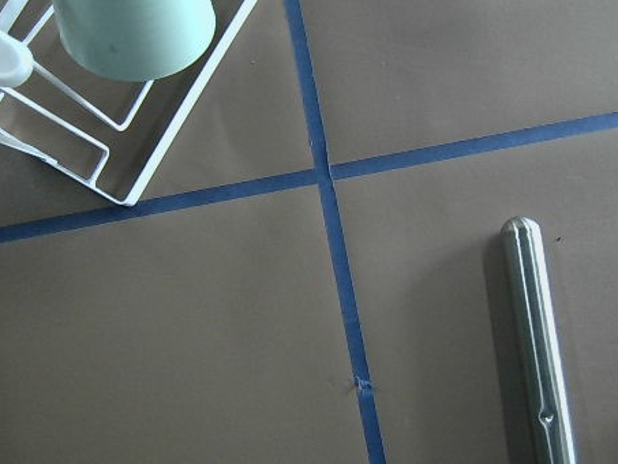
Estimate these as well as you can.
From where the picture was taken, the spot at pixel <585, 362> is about 37 centimeters away.
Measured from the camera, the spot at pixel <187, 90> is 41 centimeters away.
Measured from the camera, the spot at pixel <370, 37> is 40 centimeters away.
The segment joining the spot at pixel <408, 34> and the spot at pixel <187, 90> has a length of 14 centimeters.
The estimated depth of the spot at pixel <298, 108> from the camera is 40 centimeters.
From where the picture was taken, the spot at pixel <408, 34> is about 40 centimeters away.
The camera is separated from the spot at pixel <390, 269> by 39 centimeters.
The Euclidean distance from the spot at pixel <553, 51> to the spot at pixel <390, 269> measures 17 centimeters.
